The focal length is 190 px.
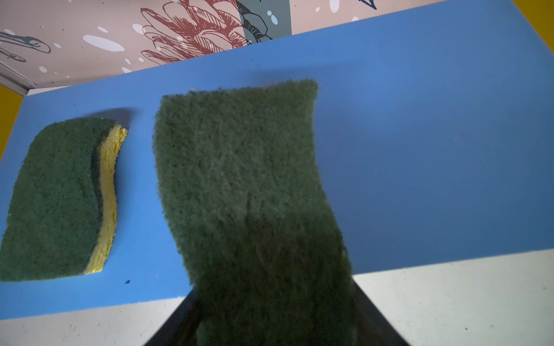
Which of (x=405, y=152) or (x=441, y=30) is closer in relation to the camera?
(x=405, y=152)

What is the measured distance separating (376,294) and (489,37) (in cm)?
26.2

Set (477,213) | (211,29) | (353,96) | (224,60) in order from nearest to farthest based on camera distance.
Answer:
(477,213)
(353,96)
(224,60)
(211,29)

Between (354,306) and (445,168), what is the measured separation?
118 mm

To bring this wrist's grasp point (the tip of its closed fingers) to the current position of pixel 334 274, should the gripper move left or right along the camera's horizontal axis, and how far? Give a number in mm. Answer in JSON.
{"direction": "right", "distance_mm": 23}

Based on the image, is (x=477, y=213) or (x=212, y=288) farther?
(x=477, y=213)

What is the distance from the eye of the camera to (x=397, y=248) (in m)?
0.124

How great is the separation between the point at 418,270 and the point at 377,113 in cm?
20.4

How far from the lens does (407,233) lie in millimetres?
125

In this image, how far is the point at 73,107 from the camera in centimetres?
19.8

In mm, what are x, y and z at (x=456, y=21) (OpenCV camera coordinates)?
(158, -123, 170)

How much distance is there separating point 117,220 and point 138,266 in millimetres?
41

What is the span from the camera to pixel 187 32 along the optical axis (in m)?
0.361

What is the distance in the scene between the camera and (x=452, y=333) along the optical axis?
0.217m

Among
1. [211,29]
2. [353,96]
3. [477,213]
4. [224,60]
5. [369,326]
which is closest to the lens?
[369,326]

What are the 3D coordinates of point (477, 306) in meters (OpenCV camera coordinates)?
(0.229, 0.145, 0.221)

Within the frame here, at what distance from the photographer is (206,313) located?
0.231 feet

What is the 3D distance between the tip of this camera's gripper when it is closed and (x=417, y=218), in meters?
0.102

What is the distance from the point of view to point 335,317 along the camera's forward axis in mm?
70

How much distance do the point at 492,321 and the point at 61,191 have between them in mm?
426

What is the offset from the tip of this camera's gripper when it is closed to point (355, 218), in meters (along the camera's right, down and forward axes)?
(0.055, -0.020, 0.038)

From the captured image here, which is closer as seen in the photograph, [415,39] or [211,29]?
[415,39]

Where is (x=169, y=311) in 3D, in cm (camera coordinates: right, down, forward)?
(-14.4, 17.8, 26.1)

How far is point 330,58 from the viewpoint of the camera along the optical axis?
0.175 m

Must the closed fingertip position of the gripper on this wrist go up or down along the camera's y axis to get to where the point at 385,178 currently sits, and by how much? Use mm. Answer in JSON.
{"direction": "up", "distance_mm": 45}

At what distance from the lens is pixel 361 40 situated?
0.177 m

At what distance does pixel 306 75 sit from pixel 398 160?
9.9 cm
